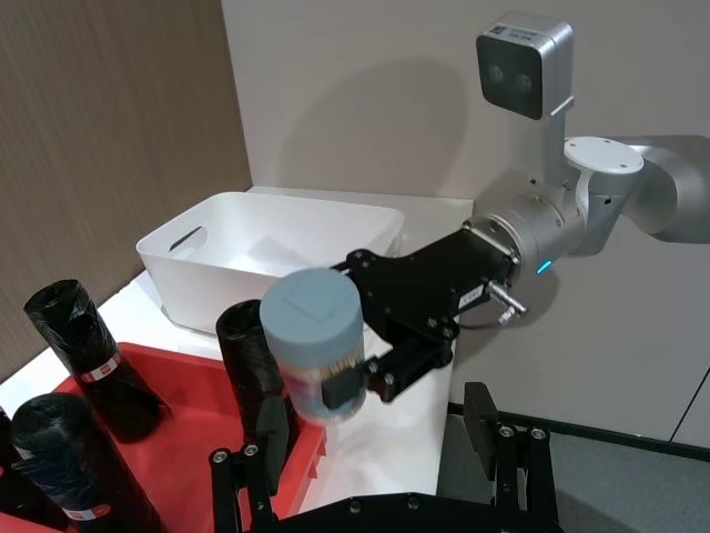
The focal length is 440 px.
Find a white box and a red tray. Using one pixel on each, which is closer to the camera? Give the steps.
White box: at (274, 244), depth ≈ 68.1 cm
Red tray: at (169, 465), depth ≈ 39.2 cm
Comparison: 39.2 < 68.1
Closer to the camera: red tray
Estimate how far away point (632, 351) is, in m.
0.995
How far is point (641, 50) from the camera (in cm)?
69.0
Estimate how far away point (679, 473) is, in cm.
110.9
